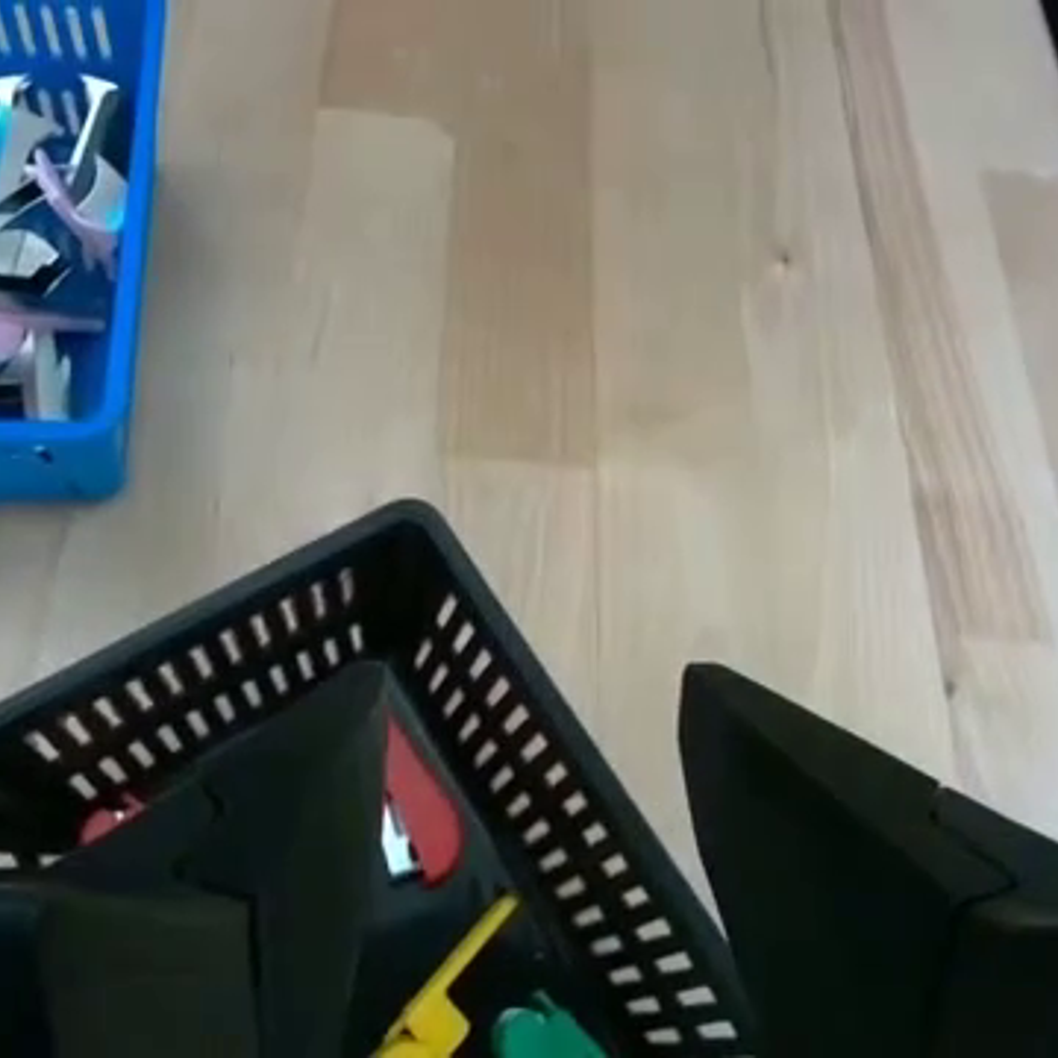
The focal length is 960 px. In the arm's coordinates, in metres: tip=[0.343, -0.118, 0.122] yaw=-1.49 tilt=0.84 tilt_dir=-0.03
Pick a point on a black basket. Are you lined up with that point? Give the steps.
Black basket: at (380, 598)
Spot straight below the gripper: (427, 870)
Gap right in the image: about -0.014 m
Gap up in the image: about 0.056 m
Image right, in the arm's axes = (cos(yaw), sin(yaw)) = (cos(-1.49), sin(-1.49)) = (0.081, -0.997)
Image up, in the arm's axes = (-sin(yaw), cos(yaw)) = (0.997, 0.081)
Move = gap right * image right + gap up * image up = -0.014 * (0.081, -0.997) + 0.056 * (0.997, 0.081) = (0.055, 0.018) m
Goal = tip + move = (0.343, -0.118) + (0.055, 0.018) = (0.398, -0.100) m
Length of the move = sqrt(0.055^2 + 0.018^2) = 0.058 m
Lined up (within 0.02 m)? 0.058 >= 0.02, so no
